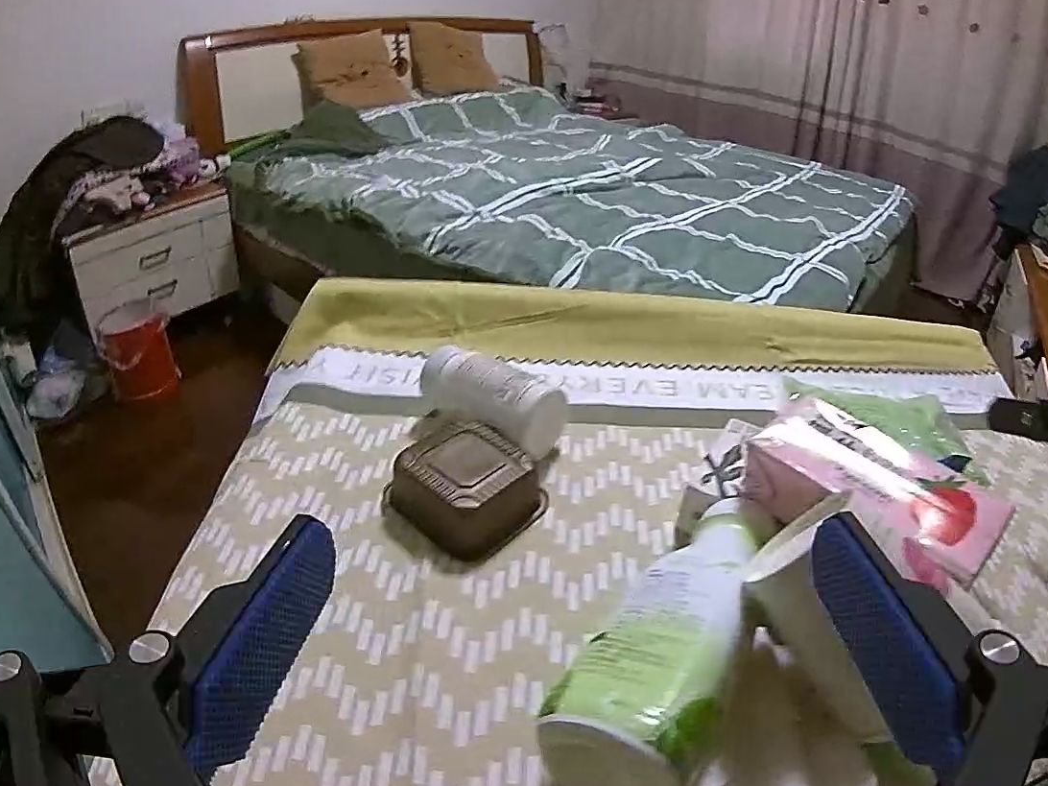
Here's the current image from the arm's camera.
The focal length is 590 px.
Give the depth of the pink carton at pixel [813, 450] relative to the camera. 25.4 cm.
Give the depth of the brown box at pixel [466, 485] relative to the camera. 28.5 cm.
open gripper how much for the brown box at pixel [466, 485]? 7.2 cm.
How far do you reckon the pink carton at pixel [813, 450] is from the brown box at pixel [466, 485]? 16.7 cm.
